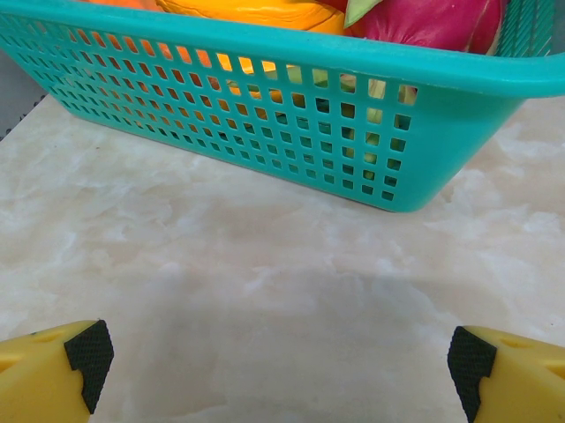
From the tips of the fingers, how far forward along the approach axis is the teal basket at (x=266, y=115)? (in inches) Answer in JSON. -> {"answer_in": 4.1}
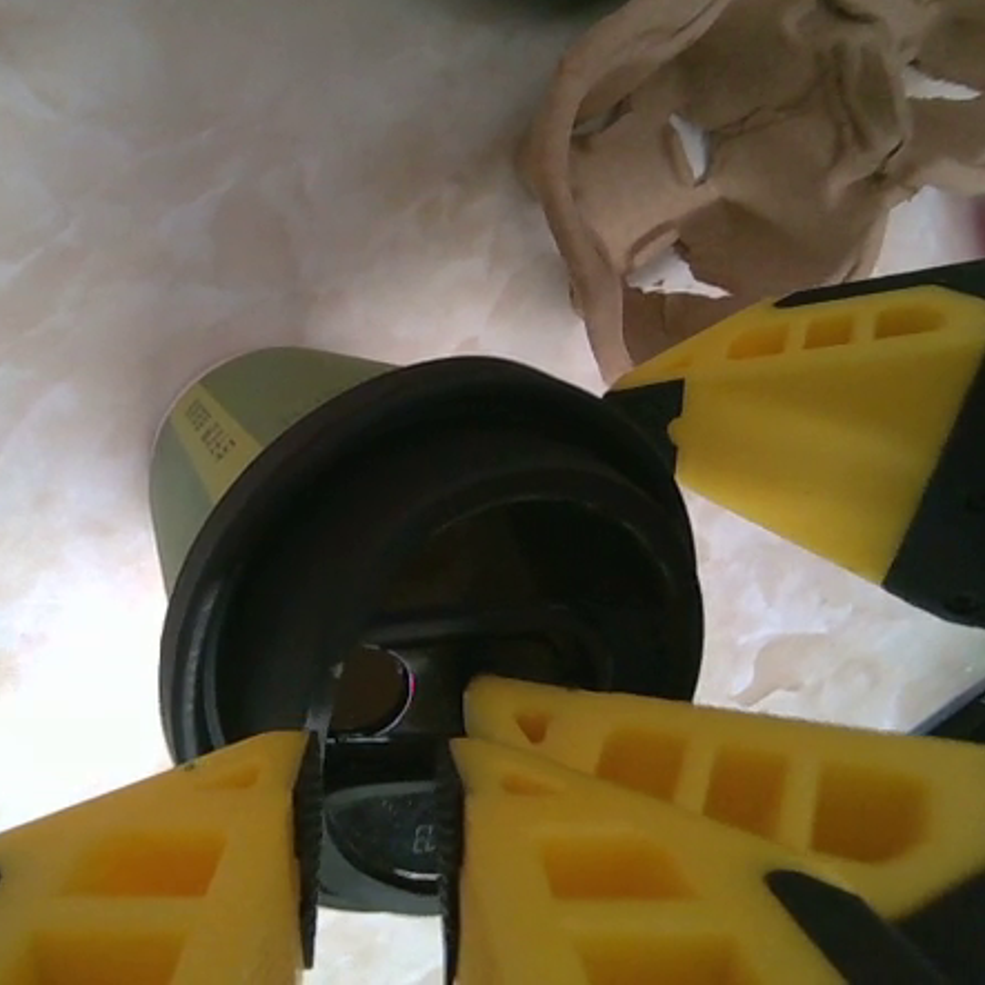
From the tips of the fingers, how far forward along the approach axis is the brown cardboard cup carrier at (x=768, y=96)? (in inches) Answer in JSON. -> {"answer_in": 7.3}
